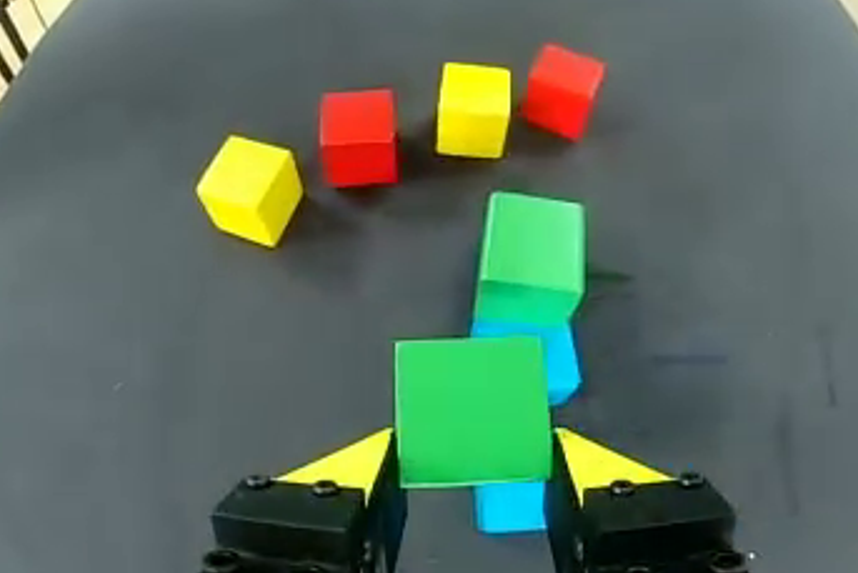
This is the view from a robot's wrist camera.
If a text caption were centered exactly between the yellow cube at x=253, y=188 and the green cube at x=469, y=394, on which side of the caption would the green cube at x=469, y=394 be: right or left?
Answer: right
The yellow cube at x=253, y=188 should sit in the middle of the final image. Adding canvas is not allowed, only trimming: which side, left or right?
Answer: right
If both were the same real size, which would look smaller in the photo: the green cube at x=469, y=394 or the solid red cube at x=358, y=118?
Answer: the solid red cube
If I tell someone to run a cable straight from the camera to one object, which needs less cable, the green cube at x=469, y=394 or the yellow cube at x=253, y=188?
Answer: the green cube
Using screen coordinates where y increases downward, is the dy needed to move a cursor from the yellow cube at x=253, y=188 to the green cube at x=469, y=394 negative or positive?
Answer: positive
